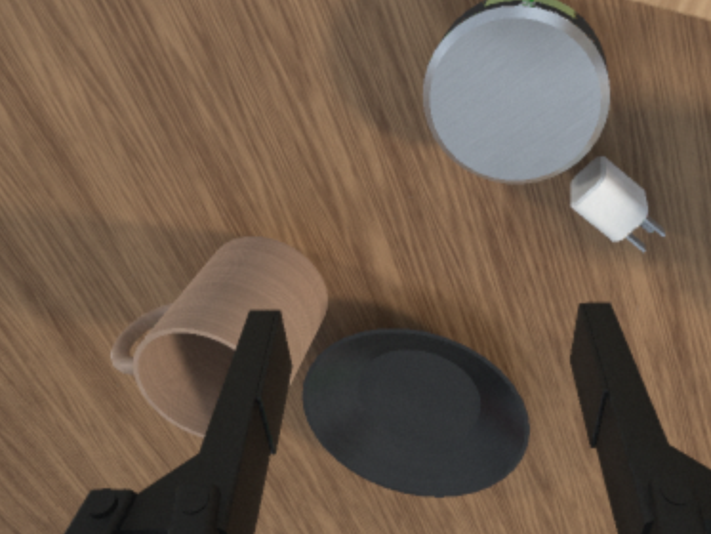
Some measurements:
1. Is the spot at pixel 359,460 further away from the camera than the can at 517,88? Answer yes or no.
Yes.
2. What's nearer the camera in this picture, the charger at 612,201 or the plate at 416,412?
The charger.
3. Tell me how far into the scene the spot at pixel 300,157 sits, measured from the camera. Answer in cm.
38.2 cm.
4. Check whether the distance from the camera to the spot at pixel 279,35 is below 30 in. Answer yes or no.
Yes.
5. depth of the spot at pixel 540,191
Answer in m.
0.352 m.
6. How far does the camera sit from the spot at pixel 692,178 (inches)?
12.8 in.
